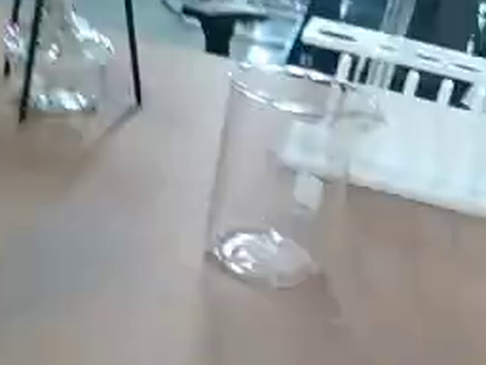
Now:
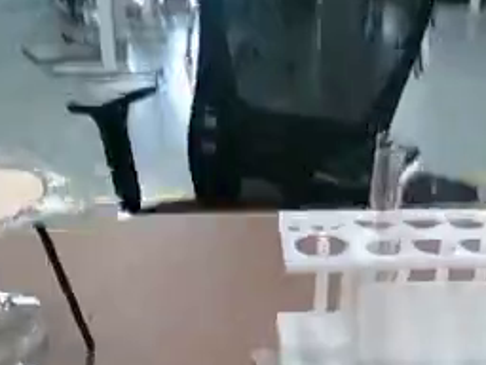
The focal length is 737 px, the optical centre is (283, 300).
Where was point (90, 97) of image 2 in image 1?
[205, 7]
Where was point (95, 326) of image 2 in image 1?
[148, 96]
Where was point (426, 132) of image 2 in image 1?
out of view
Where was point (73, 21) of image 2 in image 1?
out of view
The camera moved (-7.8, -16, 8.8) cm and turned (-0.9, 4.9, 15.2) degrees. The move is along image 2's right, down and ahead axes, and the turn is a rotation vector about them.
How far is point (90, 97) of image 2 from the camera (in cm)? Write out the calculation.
Match in image 1: (205, 7)
Lens distortion: small
With the camera's turn undone = (205, 7) rotated by (0.9, -4.9, -15.2) degrees = (63, 28)
Parallax in y = 28 - 97 = -69 px
Pixels from centre = 28 - 300 = -272 px
Depth = (focal length × move down - pixels from centre × move ahead) / parallax = (737 × (-16) - (-272) × 8.8) / (-69) = (-11792 - (-2393.6)) / (-69) = -9398.4 / (-69) = 136.2 cm
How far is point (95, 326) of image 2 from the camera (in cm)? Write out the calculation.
Match in image 1: (148, 96)
Lens distortion: small
With the camera's turn undone = (148, 96) rotated by (0.9, -4.9, -15.2) degrees = (30, 131)
Parallax in y = 131 - 326 = -195 px
Pixels from centre = 131 - 300 = -169 px
Depth = (focal length × move down - pixels from centre × move ahead) / parallax = (737 × (-16) - (-169) × 8.8) / (-195) = (-11792 - (-1487.2)) / (-195) = -10304.8 / (-195) = 52.8 cm
